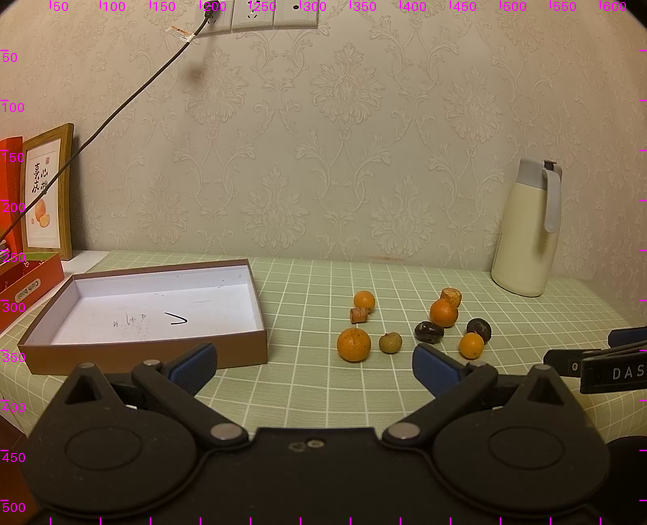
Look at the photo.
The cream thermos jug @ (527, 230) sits 46.5 centimetres from the camera.
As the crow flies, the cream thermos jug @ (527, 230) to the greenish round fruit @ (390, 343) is 37.1 centimetres.
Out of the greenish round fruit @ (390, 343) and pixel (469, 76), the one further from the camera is pixel (469, 76).
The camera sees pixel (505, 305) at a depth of 47.6 centimetres.
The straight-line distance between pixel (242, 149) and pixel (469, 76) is 50.3 centimetres.
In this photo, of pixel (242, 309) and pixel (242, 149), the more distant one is pixel (242, 149).
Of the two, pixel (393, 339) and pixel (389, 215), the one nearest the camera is pixel (393, 339).
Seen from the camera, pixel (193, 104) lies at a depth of 51.7 centimetres.
